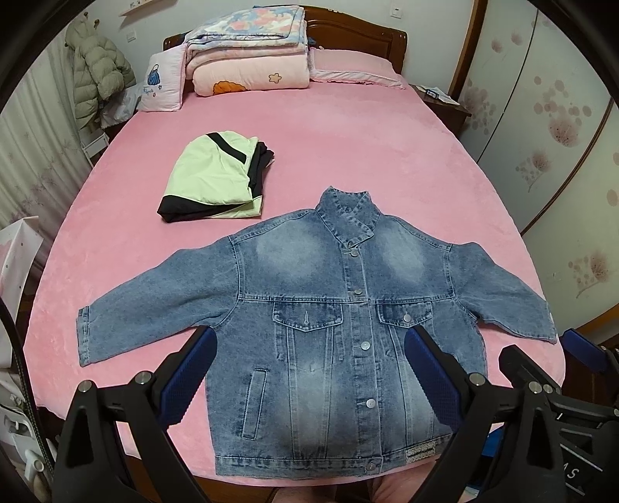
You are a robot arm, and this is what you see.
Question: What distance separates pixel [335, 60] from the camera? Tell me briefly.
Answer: Close to 105 centimeters.

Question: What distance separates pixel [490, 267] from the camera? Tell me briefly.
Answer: Close to 47 centimeters.

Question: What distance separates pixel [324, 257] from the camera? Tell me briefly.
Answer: Close to 48 centimeters.

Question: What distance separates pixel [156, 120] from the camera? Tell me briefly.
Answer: Close to 82 centimeters.

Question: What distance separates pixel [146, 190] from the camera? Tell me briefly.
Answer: Close to 57 centimeters.

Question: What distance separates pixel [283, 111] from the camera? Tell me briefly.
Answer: Close to 83 centimeters.

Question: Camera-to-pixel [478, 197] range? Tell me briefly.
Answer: Estimated at 63 centimeters.

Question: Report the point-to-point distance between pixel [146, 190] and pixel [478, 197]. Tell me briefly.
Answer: About 106 centimeters.

